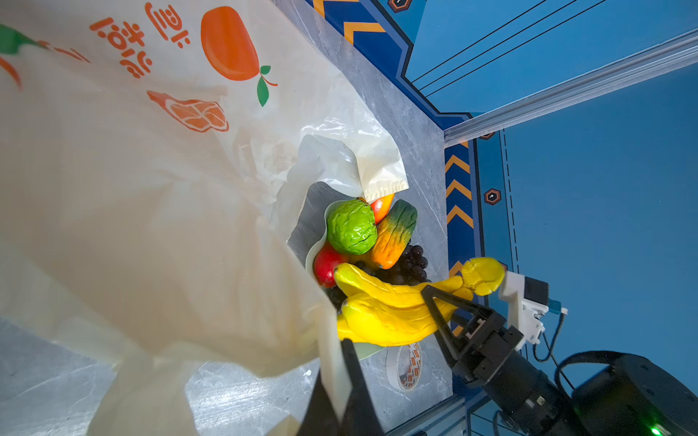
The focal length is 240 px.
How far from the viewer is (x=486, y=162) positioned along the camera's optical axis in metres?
0.747

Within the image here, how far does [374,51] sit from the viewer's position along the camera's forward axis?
0.567 meters

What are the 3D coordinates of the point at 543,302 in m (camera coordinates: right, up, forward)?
(0.243, -0.099, 0.292)

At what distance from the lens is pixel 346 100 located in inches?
10.57

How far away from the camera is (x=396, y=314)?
0.273 meters

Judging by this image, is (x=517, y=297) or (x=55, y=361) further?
(x=517, y=297)

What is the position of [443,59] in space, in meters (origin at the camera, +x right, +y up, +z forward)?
(0.244, 0.341, 0.575)

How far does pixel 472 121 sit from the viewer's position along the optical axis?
76.5cm

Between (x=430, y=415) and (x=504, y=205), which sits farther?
(x=504, y=205)

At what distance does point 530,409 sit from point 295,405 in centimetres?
27.5

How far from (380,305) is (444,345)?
0.387 ft

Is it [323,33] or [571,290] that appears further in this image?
[571,290]

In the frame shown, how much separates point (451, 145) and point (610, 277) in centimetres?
50.6

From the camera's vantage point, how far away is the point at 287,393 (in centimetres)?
33.0

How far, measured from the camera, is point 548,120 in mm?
648

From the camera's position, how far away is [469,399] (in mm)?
646

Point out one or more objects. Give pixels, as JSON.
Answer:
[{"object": "crinkly cream-white plastic bag", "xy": [151, 189]}]

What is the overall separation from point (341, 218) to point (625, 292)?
2.036ft
